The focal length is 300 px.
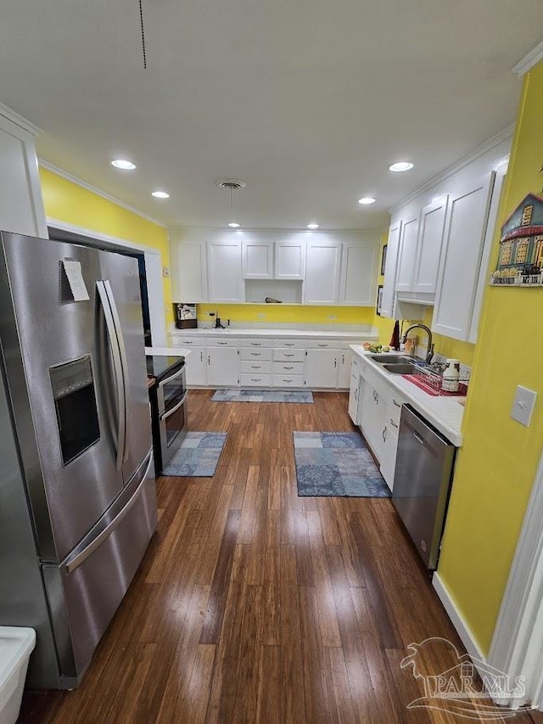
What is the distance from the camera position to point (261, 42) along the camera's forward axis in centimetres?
106

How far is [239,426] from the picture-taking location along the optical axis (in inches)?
140

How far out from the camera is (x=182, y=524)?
6.86 ft

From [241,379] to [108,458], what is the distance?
11.0 ft

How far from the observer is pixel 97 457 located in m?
1.27

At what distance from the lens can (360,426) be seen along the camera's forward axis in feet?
11.3

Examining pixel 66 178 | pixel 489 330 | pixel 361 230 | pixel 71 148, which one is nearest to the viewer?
pixel 489 330

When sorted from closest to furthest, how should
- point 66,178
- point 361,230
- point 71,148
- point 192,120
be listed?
point 192,120 → point 71,148 → point 66,178 → point 361,230

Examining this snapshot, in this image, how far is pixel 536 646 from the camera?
1.10m

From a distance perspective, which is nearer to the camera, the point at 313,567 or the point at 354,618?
the point at 354,618

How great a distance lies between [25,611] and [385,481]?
233cm

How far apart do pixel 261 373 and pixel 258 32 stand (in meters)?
3.87

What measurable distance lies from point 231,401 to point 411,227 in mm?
3015

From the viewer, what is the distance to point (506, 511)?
1.16m

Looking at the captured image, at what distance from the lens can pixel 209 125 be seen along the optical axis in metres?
1.60

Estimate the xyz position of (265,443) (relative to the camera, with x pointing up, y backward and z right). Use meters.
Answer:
(-0.85, -3.19, -0.07)

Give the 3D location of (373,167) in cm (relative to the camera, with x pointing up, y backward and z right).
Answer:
(136, -213, 72)

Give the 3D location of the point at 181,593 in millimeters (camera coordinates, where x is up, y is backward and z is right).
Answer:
(-1225, -1607, -478)

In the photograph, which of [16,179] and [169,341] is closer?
[16,179]

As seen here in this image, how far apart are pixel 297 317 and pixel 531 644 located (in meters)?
4.37

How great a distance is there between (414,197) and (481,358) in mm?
2028

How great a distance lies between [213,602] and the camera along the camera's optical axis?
157 centimetres

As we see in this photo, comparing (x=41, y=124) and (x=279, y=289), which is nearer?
(x=41, y=124)
